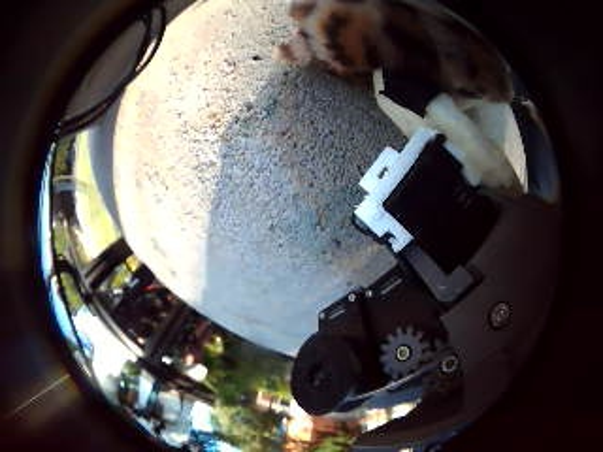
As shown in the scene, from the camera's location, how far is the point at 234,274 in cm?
12.2

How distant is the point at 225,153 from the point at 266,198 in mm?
38

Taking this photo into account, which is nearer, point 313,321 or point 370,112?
point 370,112

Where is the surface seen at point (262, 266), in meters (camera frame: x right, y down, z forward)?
(-0.031, 0.036, 0.112)

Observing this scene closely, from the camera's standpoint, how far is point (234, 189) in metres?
0.084

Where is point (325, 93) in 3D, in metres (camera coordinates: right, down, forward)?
(0.012, -0.065, 0.056)

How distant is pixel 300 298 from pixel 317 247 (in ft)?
0.208

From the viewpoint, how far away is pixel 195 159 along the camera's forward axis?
0.077 metres

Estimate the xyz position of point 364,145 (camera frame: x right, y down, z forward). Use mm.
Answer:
(33, -40, 66)

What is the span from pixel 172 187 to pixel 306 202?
0.348ft

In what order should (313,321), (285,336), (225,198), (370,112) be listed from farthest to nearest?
(285,336) > (313,321) > (225,198) > (370,112)

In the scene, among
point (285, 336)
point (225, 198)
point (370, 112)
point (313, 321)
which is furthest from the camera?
point (285, 336)

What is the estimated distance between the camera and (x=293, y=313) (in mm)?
143

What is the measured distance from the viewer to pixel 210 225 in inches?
3.89

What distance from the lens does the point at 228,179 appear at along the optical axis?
0.081 metres

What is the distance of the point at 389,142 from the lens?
0.207ft

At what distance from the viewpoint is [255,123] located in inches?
2.60

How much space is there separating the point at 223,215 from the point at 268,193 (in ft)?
0.128

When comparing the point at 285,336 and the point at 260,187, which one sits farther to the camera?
the point at 285,336

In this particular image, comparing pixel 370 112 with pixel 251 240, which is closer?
pixel 370 112

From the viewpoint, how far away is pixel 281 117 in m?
0.064

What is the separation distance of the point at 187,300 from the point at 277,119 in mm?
300

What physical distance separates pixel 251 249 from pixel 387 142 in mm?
113
